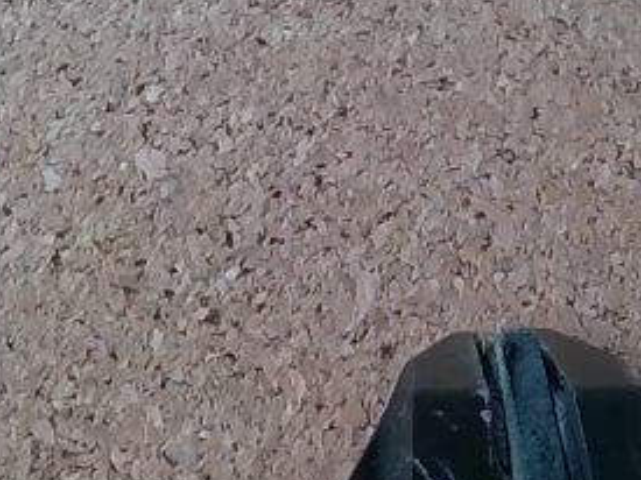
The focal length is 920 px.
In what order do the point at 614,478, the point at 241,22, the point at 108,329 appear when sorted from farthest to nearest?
the point at 241,22, the point at 108,329, the point at 614,478

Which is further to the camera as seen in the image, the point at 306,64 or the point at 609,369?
the point at 306,64

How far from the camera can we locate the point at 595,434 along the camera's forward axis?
70 millimetres

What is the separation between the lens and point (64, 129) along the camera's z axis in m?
0.121

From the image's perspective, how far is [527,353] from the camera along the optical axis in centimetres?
8.7

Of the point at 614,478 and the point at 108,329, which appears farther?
the point at 108,329

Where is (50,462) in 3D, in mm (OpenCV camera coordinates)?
(-29, 24, 101)

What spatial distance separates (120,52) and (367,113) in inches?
1.35

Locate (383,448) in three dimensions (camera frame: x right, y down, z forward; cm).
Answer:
(0.6, 1.9, 8.1)

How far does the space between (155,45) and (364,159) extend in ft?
0.110

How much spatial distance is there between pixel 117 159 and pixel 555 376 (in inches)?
2.51

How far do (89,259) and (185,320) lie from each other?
0.047 feet

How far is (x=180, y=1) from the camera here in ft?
0.427

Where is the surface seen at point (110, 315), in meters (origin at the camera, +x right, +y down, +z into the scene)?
(-0.024, 0.009, 0.109)

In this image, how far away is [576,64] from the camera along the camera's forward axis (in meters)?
0.122

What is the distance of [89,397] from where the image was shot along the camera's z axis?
0.104 meters

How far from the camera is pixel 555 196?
113 mm

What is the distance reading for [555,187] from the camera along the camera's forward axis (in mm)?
113

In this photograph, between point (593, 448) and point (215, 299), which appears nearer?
point (593, 448)

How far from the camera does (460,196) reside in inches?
4.48

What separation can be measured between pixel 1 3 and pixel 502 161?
0.072 metres

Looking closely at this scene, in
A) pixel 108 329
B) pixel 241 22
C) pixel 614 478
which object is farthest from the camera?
pixel 241 22
